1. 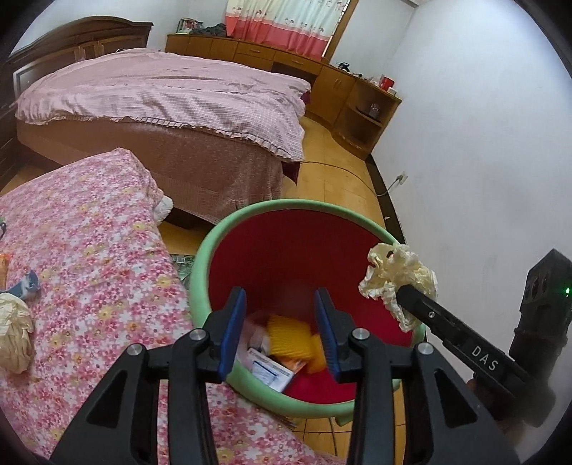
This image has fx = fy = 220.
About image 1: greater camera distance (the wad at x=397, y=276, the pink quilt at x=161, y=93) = pink quilt
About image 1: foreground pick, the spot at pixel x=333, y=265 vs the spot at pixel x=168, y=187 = spot at pixel x=333, y=265
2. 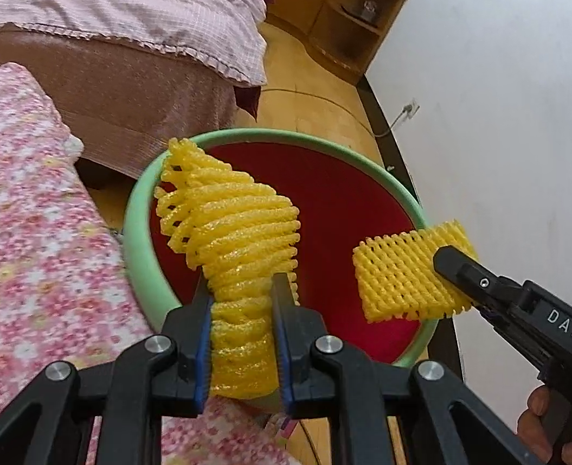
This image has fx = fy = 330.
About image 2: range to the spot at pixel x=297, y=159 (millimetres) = 324
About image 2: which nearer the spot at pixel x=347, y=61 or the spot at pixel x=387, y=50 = spot at pixel x=387, y=50
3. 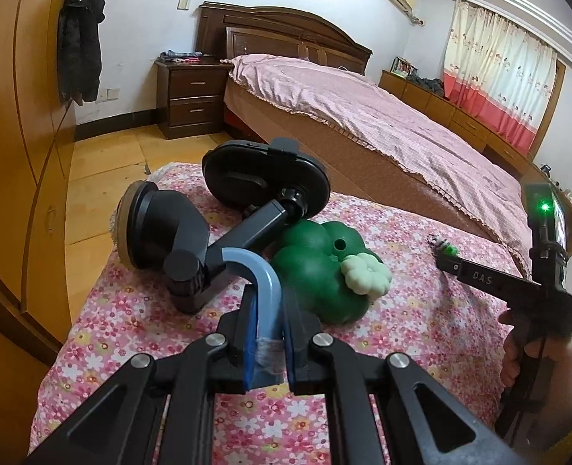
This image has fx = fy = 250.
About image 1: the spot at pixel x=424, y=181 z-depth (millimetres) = 1148
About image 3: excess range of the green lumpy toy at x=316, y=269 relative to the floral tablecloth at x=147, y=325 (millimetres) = 37
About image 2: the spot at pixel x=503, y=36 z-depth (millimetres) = 928
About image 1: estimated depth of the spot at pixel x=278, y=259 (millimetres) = 315
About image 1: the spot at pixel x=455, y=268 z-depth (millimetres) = 768
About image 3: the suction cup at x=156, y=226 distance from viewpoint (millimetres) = 131
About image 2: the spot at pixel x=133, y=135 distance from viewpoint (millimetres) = 666
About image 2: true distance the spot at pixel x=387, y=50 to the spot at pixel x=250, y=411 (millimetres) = 2252
